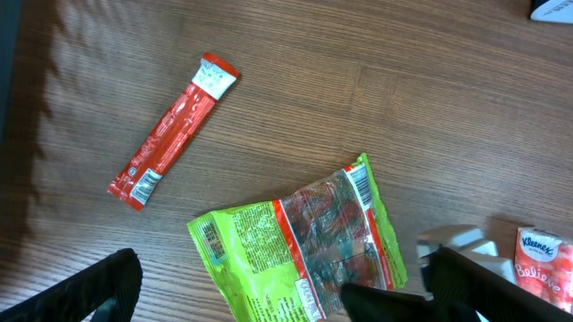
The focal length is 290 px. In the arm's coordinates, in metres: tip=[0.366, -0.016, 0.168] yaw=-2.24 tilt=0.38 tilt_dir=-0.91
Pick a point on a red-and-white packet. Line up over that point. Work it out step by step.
Red-and-white packet: pixel (132, 186)
Going straight down, the gripper lands at: (267, 181)
Offset right in the image ≈ -0.119 m
Offset up in the image ≈ -0.003 m
Image right, in the arm's axes = (cos(yaw), sin(yaw)) = (cos(-2.24), sin(-2.24)) = (-0.620, -0.784)
Image up, in the arm's axes = (-sin(yaw), cos(yaw)) = (0.784, -0.620)
Move = offset right × image right + offset up × image up = -0.119 × (-0.620, -0.784) + (-0.003) × (0.784, -0.620) = (0.071, 0.095) m
Goal = tip + move = (0.366, -0.016) + (0.071, 0.095) = (0.437, 0.079) m
Length of the move = √(0.071² + 0.095²) = 0.119 m
Lined up before moving (within 0.02 m)? 0.119 ≥ 0.02, so no
